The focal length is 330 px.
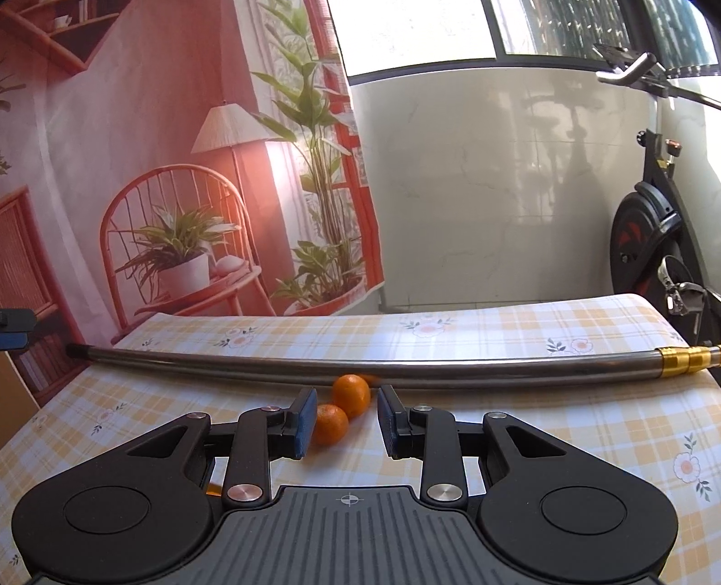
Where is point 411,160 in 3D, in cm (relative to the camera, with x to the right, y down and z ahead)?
(20.1, -51.5, 124.1)

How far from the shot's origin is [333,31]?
949 millimetres

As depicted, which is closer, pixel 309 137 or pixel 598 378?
pixel 598 378

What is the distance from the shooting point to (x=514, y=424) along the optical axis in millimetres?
80

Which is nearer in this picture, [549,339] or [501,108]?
[549,339]

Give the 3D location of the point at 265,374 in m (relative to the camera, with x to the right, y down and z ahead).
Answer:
(-0.104, 0.090, 0.357)

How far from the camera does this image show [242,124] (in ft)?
2.674

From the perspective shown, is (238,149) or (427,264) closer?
(238,149)

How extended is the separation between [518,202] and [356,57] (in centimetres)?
92.4

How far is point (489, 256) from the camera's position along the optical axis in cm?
132.3

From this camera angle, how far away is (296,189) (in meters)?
0.982

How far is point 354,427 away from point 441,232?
1153 millimetres

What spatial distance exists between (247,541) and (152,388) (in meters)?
0.447

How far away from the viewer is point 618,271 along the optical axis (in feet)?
3.179

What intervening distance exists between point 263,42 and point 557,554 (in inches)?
45.13

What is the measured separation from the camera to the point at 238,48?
74.2cm

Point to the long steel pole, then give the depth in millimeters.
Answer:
(407, 371), 307 millimeters

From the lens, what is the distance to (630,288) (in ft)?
2.850

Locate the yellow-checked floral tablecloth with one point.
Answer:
(566,433)
